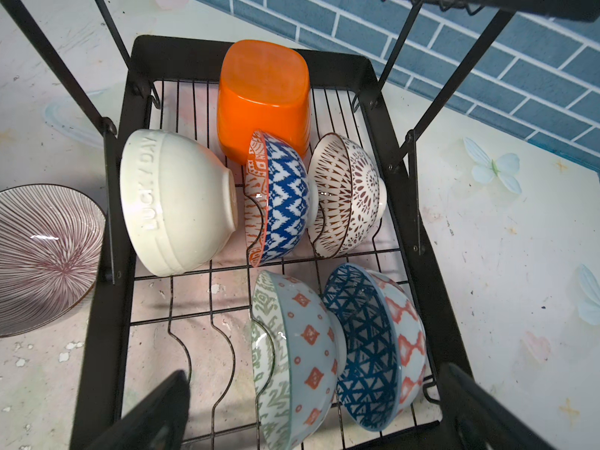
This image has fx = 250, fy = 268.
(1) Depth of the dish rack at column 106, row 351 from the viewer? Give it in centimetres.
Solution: 19 cm.
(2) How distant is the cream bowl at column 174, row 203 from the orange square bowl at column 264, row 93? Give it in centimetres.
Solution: 13 cm.
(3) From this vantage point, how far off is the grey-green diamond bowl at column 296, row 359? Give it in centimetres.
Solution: 14 cm.
